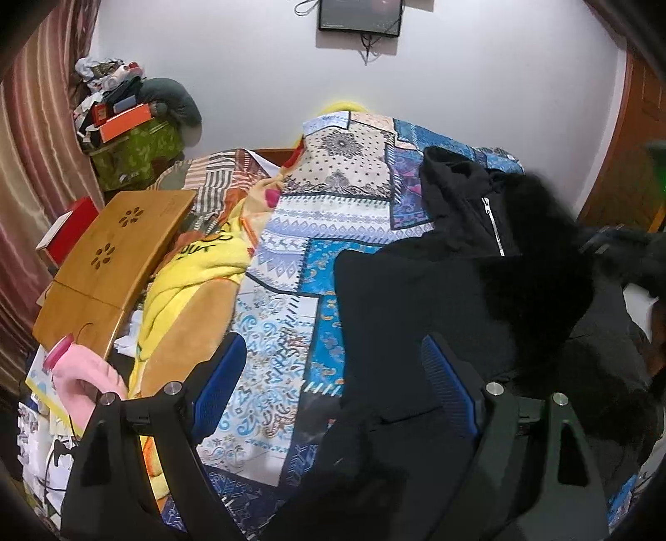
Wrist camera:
- How far is the black zip-up hoodie seen at (420, 299) from me, looking through this camera in m?
- ~0.312 meters.
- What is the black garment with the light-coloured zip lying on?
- It is lying on a patchwork-patterned bed covering.
- The spot at (241, 93) is less than 0.5 meters from camera, true? True or false?
- False.
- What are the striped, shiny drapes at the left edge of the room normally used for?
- Covering a window or doorway
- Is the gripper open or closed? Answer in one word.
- Open
- distance from camera to the spot at (271, 97) in m?
- ~1.142 meters.
- How far is the spot at (254, 114) from where the picture was taken in m?
- ~1.214 meters.
